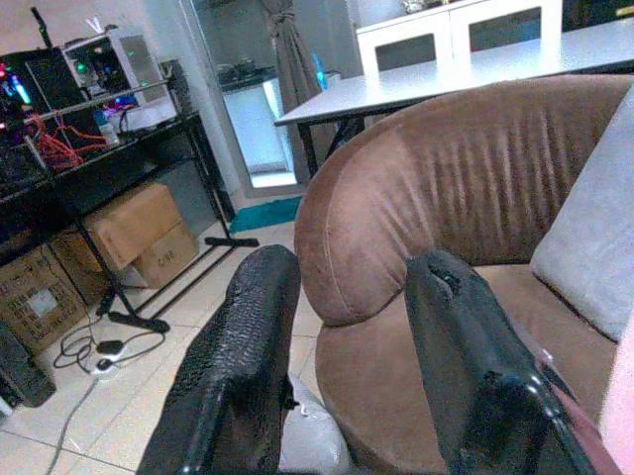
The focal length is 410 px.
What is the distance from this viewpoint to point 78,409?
1323 mm

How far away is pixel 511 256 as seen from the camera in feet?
2.855

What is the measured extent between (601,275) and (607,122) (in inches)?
12.70

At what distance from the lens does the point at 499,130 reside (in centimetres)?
83.7

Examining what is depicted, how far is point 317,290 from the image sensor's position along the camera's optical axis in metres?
0.782

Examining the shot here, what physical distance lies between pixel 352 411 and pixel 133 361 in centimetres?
109.4

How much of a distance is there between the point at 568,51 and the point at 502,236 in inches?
23.47

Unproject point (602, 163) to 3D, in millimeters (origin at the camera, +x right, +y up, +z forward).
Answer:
(448, 116, 644)

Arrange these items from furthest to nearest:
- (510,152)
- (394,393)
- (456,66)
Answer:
(456,66)
(510,152)
(394,393)

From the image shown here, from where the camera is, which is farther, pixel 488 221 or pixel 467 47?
pixel 467 47

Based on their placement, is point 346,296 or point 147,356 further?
point 147,356

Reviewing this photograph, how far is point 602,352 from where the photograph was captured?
60.7 cm

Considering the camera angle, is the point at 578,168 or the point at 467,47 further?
the point at 467,47

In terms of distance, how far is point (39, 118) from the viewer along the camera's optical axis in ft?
4.329

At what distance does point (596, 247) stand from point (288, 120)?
0.823m

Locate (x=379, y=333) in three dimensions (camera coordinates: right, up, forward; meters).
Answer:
(0.113, -0.188, 0.781)

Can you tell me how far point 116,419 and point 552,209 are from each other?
133.4 centimetres

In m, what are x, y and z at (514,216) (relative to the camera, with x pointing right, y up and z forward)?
(0.401, 0.042, 0.839)

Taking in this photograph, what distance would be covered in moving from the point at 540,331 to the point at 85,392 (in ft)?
4.667

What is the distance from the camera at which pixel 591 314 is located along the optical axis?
0.638 m

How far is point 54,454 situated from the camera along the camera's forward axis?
1.189 m

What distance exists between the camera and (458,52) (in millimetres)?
1492

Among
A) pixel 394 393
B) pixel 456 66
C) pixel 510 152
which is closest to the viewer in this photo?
pixel 394 393
